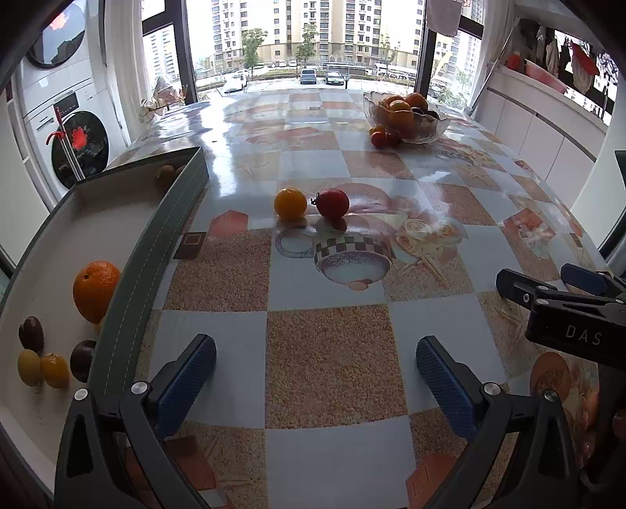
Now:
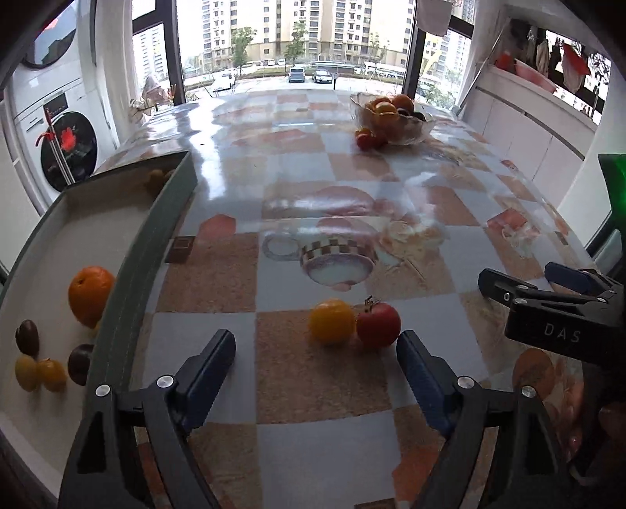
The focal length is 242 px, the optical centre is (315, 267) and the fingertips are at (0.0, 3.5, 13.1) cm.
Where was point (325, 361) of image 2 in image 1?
[339, 364]
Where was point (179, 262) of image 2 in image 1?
[189, 258]
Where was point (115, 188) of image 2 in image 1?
[125, 184]
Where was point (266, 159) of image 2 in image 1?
[279, 156]
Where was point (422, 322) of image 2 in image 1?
[442, 323]
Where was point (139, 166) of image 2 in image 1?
[149, 162]
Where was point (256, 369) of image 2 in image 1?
[267, 370]
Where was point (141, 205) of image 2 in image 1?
[151, 201]
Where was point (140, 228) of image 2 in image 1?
[148, 224]
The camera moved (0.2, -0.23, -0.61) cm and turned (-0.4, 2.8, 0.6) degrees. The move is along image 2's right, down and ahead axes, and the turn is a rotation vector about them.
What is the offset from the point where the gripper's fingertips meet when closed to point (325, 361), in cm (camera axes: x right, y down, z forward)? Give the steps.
Match in image 1: (339, 364)
Lens distortion: small
Corrected for the turn = (339, 364) rotated by (0.4, -2.8, -0.6) degrees = (328, 361)
Shift in x = 328 - 325 = 3 px, too small to triangulate
Depth: about 11.7 cm
Right of the camera: about 0.5 cm
Down from the camera: about 4.8 cm
From the fingertips = (right, down, depth) - fingertips = (0.5, 4.8, 11.7) - (0.0, 3.5, 13.1) = (0.5, 1.3, -1.4) cm
Between the fingers? yes
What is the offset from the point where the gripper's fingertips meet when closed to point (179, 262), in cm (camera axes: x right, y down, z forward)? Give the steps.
Match in image 1: (189, 258)
Lens distortion: too large to triangulate
Depth: about 15.2 cm
Right of the camera: about -9.6 cm
Down from the camera: about -0.4 cm
From the fingertips = (right, down, depth) - fingertips = (-9.6, -0.4, 15.2) - (0.0, 3.5, 13.1) = (-9.6, -3.9, 2.1) cm
Between the fingers? no
